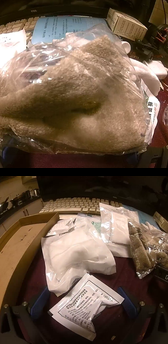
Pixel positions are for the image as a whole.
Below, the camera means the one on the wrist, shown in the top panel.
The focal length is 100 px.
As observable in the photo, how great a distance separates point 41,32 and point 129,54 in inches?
7.51

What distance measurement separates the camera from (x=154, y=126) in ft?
0.354

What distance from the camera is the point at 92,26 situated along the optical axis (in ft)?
0.696

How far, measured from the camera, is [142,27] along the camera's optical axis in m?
0.164

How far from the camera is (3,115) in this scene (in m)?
0.053

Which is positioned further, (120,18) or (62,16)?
(62,16)

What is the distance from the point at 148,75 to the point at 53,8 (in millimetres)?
283

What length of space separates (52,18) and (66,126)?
256 mm

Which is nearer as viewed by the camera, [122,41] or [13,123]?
[13,123]

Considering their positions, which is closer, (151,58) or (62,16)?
(151,58)

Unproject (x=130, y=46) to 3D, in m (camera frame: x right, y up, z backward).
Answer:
(0.100, 0.081, -0.191)

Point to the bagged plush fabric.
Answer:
(71, 94)

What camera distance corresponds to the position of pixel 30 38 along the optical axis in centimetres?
18.7

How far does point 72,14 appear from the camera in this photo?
0.801ft

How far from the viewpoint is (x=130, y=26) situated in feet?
0.556

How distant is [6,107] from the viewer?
0.170ft

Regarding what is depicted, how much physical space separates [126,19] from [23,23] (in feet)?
0.882

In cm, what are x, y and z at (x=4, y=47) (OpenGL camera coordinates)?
(-11.9, 6.0, -11.5)
